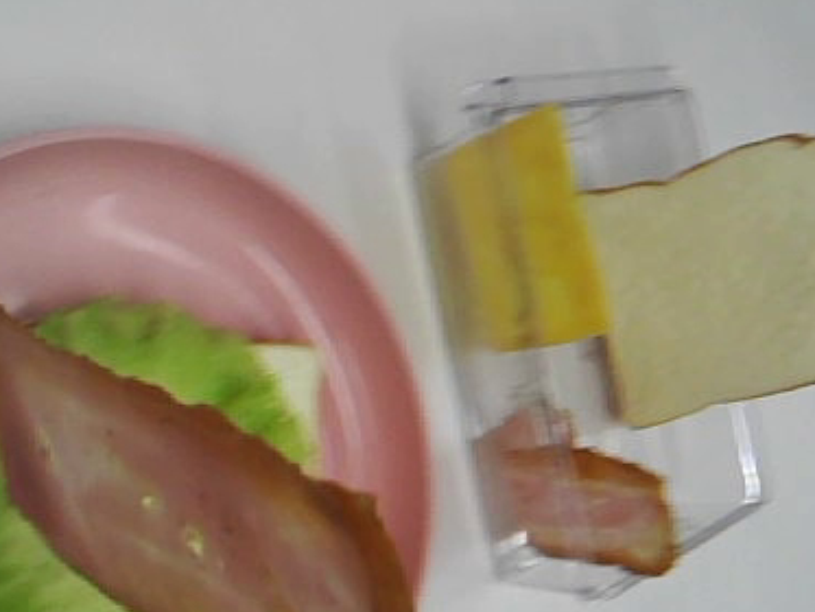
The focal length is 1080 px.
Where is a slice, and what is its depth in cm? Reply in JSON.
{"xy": [774, 269], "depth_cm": 44.5}
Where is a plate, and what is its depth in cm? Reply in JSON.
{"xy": [40, 226], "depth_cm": 31.4}
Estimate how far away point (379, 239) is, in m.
0.41
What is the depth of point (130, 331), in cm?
31.1
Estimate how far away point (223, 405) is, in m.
0.33
